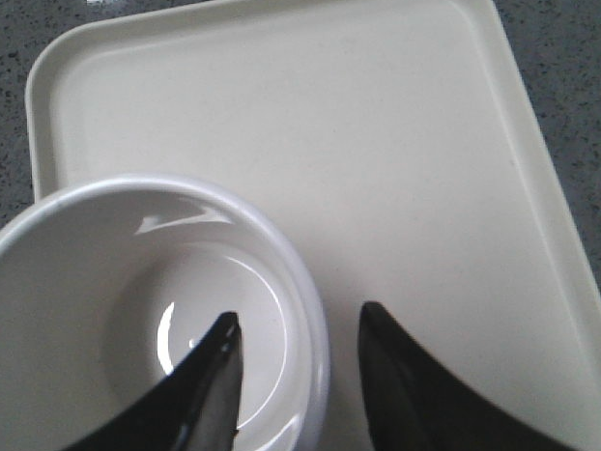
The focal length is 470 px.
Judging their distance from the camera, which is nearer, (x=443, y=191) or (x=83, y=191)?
(x=83, y=191)

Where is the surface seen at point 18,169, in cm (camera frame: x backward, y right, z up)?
(-21.0, -12.4, 2.5)

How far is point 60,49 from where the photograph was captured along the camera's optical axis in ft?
0.698

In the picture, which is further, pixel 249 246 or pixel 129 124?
pixel 129 124

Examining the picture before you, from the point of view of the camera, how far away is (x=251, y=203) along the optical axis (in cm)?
20.5

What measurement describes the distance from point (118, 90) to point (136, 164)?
0.038 m

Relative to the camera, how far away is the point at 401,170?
208 mm

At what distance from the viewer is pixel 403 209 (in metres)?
0.204

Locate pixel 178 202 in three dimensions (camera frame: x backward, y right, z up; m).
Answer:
(-0.133, -0.034, 0.007)

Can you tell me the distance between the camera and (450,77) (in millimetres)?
217

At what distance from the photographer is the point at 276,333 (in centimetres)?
19.3

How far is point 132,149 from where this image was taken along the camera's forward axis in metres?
0.210

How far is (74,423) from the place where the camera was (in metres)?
0.161

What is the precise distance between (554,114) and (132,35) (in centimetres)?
19.6

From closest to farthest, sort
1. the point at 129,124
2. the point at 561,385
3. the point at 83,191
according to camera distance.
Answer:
the point at 83,191 < the point at 561,385 < the point at 129,124

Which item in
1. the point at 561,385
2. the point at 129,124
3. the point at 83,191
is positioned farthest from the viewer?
the point at 129,124

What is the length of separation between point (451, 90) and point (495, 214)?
0.060 m

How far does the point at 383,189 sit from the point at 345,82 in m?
0.054

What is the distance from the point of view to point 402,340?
4.07 inches

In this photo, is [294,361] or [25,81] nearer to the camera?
[294,361]

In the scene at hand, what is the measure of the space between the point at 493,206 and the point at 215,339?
144 millimetres

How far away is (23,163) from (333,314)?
5.94 inches

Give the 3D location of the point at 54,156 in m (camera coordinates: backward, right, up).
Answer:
(-0.209, -0.108, 0.030)
